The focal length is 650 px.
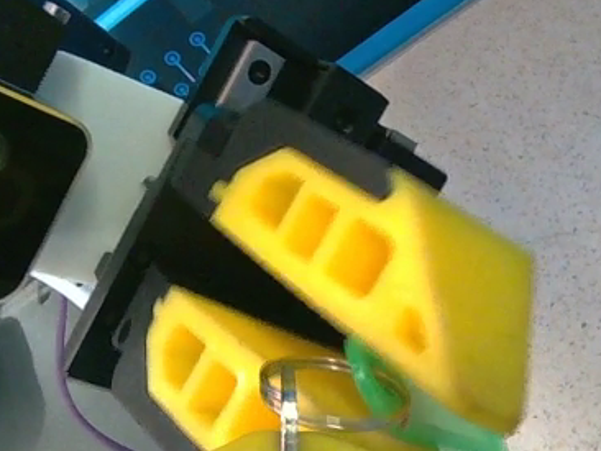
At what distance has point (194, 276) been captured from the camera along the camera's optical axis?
14.8cm

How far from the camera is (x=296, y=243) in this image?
0.112m

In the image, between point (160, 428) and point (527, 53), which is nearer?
point (160, 428)

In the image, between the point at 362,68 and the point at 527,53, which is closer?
the point at 527,53

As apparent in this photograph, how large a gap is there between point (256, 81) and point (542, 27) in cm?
55.9

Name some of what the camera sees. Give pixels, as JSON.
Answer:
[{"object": "thin wire keyring", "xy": [316, 363]}]

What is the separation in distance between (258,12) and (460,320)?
2.268ft

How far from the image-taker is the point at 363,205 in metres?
0.105

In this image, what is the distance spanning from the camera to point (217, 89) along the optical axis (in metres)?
0.158

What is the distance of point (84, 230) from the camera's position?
159 mm

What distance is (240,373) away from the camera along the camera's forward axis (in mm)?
111

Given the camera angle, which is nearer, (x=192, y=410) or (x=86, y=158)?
(x=192, y=410)

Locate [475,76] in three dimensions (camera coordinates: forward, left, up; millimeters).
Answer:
(644, -174, 149)

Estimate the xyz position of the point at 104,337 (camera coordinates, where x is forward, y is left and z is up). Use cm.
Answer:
(14.5, 4.5, -2.5)

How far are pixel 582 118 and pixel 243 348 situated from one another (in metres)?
0.519

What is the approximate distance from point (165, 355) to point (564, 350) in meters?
0.402

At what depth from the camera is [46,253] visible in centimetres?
15.7

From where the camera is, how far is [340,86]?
0.160m
